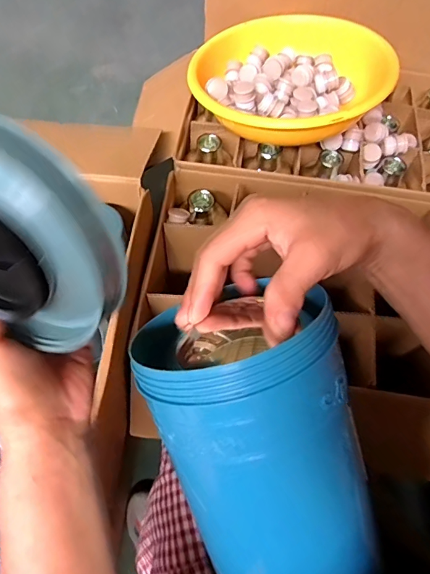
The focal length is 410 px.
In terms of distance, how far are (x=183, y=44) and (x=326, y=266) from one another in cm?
143.7

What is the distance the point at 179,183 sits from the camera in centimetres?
76.4

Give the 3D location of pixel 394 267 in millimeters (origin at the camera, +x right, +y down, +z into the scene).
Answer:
(118, -13, 271)

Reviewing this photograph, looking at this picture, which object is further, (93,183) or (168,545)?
(93,183)

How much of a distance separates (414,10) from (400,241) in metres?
0.76

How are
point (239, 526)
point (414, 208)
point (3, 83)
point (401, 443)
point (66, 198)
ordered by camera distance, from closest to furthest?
point (66, 198) → point (239, 526) → point (401, 443) → point (414, 208) → point (3, 83)

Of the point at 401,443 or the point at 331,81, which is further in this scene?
the point at 331,81

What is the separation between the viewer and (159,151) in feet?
2.57

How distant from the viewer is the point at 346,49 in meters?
0.78

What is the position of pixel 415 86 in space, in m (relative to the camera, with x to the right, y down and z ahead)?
(0.440, -0.439, 0.907)

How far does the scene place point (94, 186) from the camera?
62.5cm

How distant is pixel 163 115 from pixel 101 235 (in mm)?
735

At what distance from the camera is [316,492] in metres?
0.26

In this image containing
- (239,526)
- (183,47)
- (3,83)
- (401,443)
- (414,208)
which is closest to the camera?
(239,526)

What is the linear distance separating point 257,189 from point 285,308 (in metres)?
0.54

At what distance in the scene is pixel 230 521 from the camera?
0.26 meters

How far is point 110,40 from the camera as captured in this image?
1.51 metres

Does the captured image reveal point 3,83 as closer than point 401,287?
No

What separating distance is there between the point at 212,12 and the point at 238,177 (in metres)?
0.37

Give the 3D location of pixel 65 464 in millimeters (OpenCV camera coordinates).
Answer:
(-86, 102, 238)

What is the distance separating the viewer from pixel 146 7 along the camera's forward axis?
1.53 meters

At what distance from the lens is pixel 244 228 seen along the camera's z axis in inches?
9.62

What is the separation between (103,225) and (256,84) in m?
0.67
